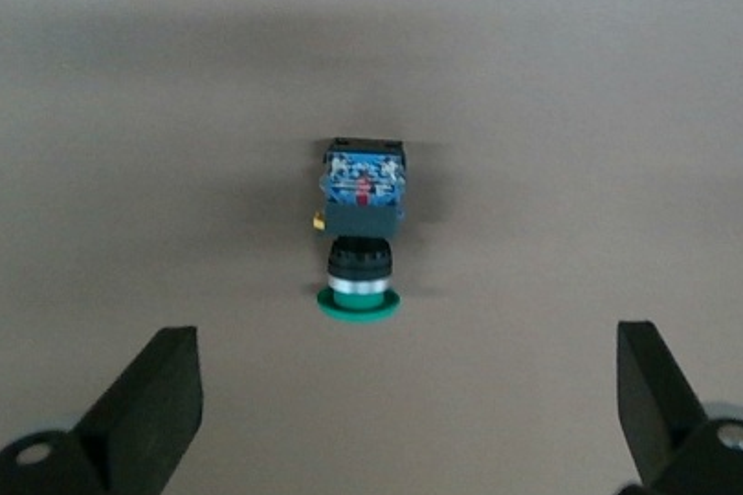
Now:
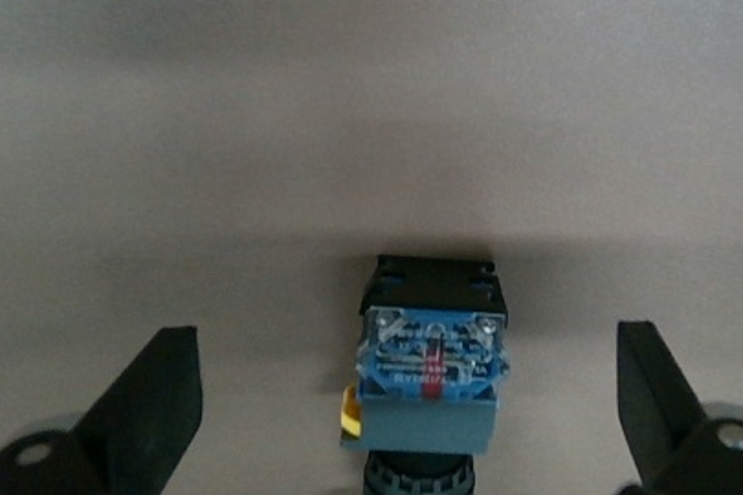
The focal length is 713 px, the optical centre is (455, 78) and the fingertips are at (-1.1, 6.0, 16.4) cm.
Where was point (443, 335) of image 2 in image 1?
[367, 168]
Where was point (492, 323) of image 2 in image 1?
[395, 161]
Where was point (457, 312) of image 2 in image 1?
[375, 155]
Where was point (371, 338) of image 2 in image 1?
[328, 170]
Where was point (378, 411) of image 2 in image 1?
[334, 213]
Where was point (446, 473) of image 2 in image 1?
[372, 250]
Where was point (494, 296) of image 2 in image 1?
[397, 150]
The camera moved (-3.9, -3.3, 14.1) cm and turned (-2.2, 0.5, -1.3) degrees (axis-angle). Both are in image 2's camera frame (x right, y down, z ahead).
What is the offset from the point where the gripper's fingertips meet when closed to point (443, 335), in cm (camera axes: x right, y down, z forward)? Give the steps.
In image 1: (367, 168)
Lens distortion: small
Without the rotation = (367, 168) rotated by (2.2, -0.5, 1.3) degrees = (359, 138)
Shift in y = 138 - 335 = -197 px
Pixels from centre = 138 - 78 = 60 px
Depth = (focal length × move down - pixels from centre × move ahead) / shift = (713 × (-3.3) - 60 × 14.1) / (-197) = (-2352.9 - 846) / (-197) = -3198.9 / (-197) = 16.2 cm
Right of the camera = (x - centre x) × depth / focal length = (443 - 455) × 16.2 / 713 = -0.3 cm
Down from the camera = (y - centre y) × depth / focal length = (335 - 78) × 16.2 / 713 = 5.8 cm
Offset = (right, down, depth) - fingertips = (-0.3, 5.8, 16.2) - (-1.1, 6.0, 16.4) = (0.8, -0.2, -0.2) cm
If I closed now, would that point be between the fingertips? yes
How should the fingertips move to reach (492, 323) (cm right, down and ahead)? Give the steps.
In image 1: (395, 161)
Lens distortion: small
Without the rotation = (395, 161) rotated by (2.2, -0.5, 1.3) degrees = (387, 132)
Shift in y = 132 - 323 = -191 px
Pixels from centre = 132 - 78 = 54 px
Depth = (focal length × move down - pixels from centre × move ahead) / shift = (713 × (-3.3) - 54 × 14.1) / (-191) = (-2352.9 - 761.4) / (-191) = -3114.3 / (-191) = 16.3 cm
Right of the camera = (x - centre x) × depth / focal length = (492 - 455) × 16.3 / 713 = 0.8 cm
Down from the camera = (y - centre y) × depth / focal length = (323 - 78) × 16.3 / 713 = 5.6 cm
Offset = (right, down, depth) - fingertips = (0.8, 5.6, 16.3) - (-1.1, 6.0, 16.4) = (1.9, -0.4, -0.1) cm
If I closed now, would that point be between the fingertips? yes
